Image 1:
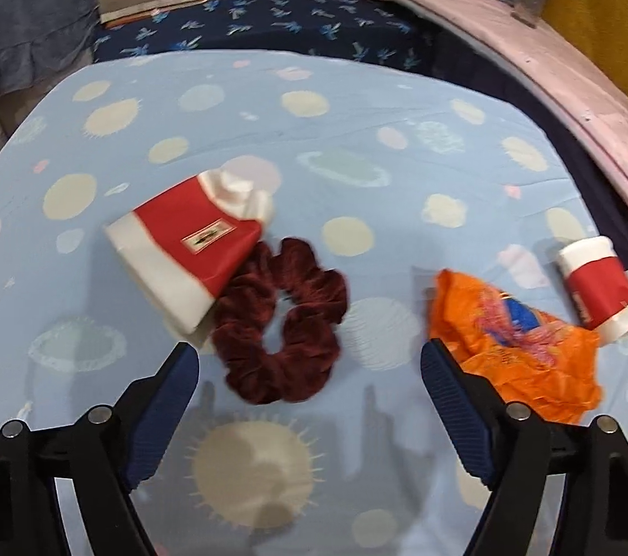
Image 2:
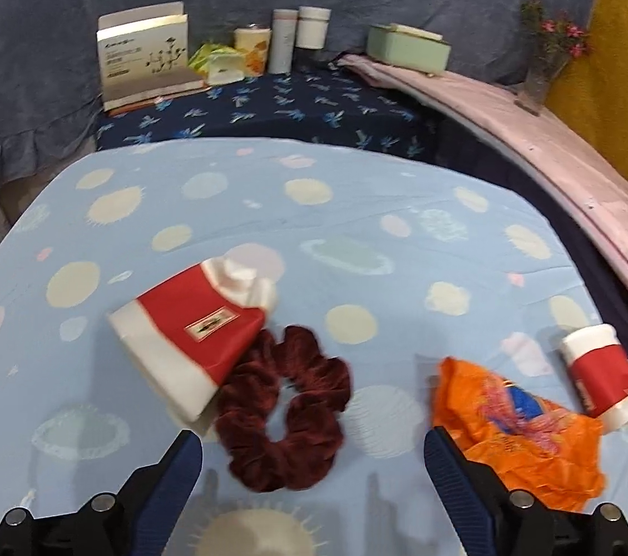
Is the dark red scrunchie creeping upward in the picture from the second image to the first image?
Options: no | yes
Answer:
yes
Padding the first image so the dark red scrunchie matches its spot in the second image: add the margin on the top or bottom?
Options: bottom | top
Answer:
top
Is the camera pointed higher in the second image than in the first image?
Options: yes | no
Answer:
yes
